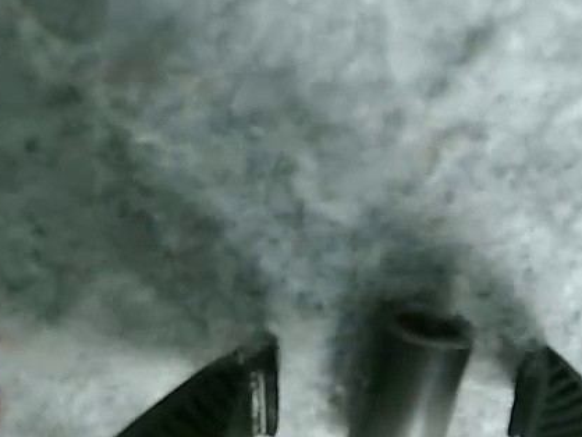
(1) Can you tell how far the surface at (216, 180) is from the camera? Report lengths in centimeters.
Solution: 11.0 cm
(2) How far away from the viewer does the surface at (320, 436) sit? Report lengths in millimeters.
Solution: 124 mm
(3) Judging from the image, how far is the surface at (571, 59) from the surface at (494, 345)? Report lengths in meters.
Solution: 0.052 m
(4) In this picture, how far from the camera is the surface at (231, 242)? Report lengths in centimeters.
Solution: 11.3 cm
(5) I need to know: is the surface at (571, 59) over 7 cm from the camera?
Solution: yes
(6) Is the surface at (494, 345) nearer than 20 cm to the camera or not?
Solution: yes
